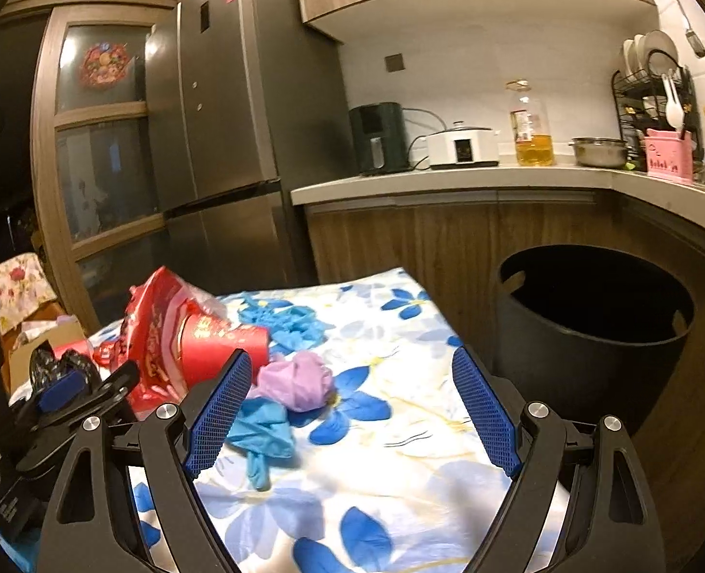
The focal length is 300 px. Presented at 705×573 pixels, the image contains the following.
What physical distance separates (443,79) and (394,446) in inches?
54.23

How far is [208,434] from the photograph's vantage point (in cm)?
7.4

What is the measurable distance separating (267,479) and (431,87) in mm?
1415

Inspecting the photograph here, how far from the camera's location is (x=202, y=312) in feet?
1.141

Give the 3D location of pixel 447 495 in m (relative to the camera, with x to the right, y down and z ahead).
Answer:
(0.058, 0.129, 0.140)

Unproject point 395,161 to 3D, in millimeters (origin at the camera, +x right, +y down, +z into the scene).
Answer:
(165, -477, 1050)

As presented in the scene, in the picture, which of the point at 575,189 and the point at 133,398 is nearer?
the point at 133,398

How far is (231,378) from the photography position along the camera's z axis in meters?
0.097

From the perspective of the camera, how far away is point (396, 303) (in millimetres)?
428

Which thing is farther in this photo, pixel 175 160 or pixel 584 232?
pixel 175 160

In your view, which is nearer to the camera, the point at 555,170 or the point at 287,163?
the point at 555,170

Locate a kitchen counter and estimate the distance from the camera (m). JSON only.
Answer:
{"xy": [453, 180], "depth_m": 0.705}

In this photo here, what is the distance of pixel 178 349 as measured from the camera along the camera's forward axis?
0.738 feet

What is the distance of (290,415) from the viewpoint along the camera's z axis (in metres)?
0.226

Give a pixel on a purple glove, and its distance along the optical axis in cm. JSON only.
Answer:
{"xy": [303, 378], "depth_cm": 22.4}

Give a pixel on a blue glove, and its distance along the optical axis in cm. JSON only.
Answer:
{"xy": [265, 431], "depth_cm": 18.0}

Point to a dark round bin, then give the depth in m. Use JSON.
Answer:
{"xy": [593, 325], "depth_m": 0.290}

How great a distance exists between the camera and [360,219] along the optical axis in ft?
2.895

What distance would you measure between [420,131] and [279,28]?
75.7 cm

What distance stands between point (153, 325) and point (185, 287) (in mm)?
71

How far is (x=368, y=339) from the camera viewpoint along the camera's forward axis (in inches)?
13.40
